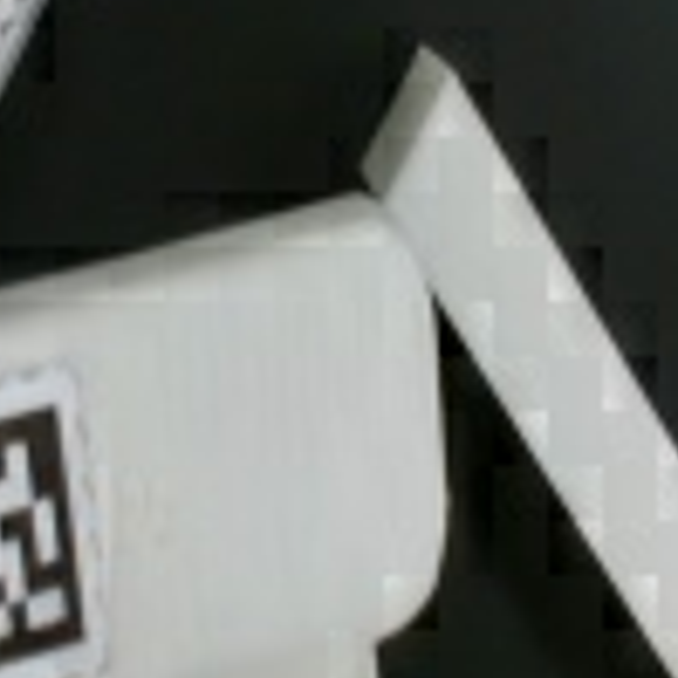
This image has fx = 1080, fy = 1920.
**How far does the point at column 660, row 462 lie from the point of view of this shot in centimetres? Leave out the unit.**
22.4

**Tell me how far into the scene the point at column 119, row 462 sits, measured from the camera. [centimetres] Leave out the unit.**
14.1

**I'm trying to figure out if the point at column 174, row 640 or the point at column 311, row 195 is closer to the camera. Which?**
point at column 174, row 640

